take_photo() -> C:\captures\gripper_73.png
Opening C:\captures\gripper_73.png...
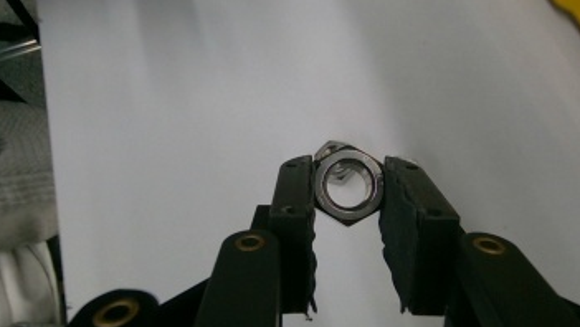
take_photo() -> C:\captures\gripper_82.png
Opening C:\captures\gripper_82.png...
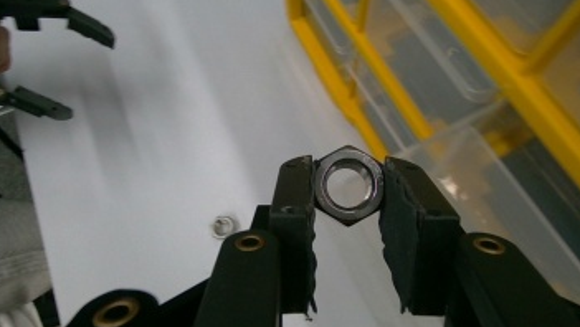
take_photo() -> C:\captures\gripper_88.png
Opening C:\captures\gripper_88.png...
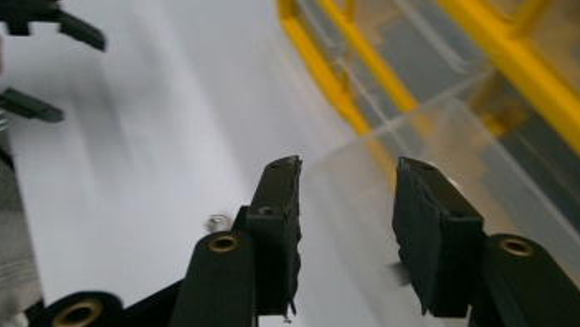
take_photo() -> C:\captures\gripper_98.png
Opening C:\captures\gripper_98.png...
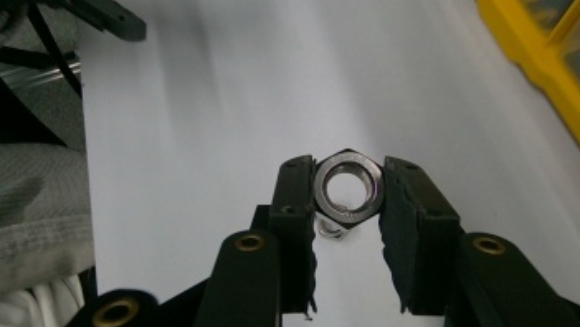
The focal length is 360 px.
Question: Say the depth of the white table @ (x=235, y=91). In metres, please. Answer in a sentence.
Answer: It's about 0.285 meters away.

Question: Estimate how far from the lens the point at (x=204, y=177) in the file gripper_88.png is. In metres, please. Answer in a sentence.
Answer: The depth is 0.368 meters.

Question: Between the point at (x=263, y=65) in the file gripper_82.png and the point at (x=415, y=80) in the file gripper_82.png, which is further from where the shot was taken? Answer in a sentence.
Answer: The point at (x=263, y=65) in the file gripper_82.png, it's more distant.

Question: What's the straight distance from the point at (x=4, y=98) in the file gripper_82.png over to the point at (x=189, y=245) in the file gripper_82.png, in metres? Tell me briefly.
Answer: About 0.191 meters.

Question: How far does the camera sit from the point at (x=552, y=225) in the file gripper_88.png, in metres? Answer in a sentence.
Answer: It's roughly 0.135 meters from the lens.

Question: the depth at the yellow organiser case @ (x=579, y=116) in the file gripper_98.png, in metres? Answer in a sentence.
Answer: It's about 0.204 meters away.

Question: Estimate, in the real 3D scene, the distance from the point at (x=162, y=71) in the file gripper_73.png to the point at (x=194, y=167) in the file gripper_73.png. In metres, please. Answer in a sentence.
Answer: It comes to 0.074 meters.

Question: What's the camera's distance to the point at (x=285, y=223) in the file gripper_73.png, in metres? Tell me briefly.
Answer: Estimated at 0.073 meters.

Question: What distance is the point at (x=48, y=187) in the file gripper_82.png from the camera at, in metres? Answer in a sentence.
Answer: It's roughly 0.384 meters from the lens.

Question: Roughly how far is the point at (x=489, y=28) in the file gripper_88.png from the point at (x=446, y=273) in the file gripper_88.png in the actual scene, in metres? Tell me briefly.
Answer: 0.122 meters

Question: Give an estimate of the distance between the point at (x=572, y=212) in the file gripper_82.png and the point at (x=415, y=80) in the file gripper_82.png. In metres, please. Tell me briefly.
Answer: Looks like 0.136 meters.

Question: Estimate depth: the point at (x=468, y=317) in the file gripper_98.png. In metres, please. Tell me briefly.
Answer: About 0.064 meters from the camera.

